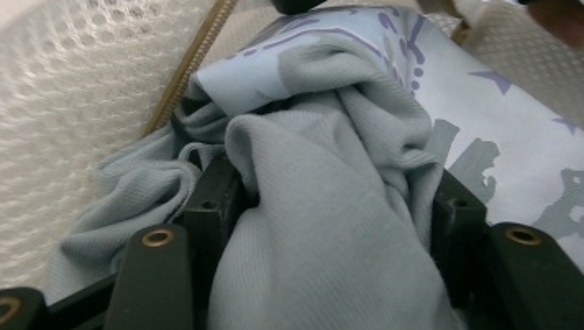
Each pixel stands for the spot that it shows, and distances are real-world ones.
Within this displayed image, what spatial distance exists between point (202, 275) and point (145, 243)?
0.043ft

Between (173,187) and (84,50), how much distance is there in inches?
2.16

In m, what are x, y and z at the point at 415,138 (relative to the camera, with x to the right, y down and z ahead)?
(0.029, -0.006, 0.085)

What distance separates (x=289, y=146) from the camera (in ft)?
0.235

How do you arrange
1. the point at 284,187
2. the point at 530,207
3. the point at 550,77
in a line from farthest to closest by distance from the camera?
the point at 550,77
the point at 530,207
the point at 284,187

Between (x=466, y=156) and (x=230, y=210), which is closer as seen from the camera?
(x=230, y=210)

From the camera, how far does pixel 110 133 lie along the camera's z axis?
108 millimetres

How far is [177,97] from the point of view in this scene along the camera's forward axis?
3.99 inches

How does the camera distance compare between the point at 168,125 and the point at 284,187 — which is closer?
the point at 284,187

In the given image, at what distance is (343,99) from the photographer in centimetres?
8.5

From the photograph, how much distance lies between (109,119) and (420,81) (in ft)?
0.330

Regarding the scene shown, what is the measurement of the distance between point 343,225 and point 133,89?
8.6 cm

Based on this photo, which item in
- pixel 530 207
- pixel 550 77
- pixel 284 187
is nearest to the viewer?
pixel 284 187

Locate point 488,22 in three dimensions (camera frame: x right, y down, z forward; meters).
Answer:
(0.094, -0.068, 0.170)

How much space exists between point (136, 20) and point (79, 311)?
0.084m

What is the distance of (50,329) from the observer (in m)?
0.057

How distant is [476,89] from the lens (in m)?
0.114

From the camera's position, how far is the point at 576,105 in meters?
0.154

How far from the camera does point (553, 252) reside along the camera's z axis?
62 millimetres

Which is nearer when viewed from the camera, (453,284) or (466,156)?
(453,284)

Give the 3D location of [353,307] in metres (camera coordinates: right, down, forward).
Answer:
(0.010, 0.023, 0.057)

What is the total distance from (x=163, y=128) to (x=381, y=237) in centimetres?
7.0

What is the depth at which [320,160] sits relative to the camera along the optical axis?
70mm
